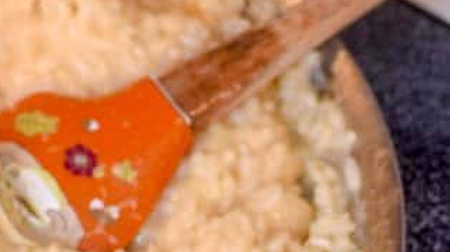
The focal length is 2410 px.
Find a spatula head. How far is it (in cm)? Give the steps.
Location: (89, 163)
Endpoints: (2, 192), (190, 130)
Size in the image = √((190 − 2)² + (192 − 130)²) = 198 px
Actual size ≈ 5.5 cm
Depth = focal length × actual size ÷ size in the image = 2410 × 5.5 ÷ 198 = 66.9 cm
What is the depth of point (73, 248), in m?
0.675
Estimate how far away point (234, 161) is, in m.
0.687
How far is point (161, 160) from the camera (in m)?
0.668
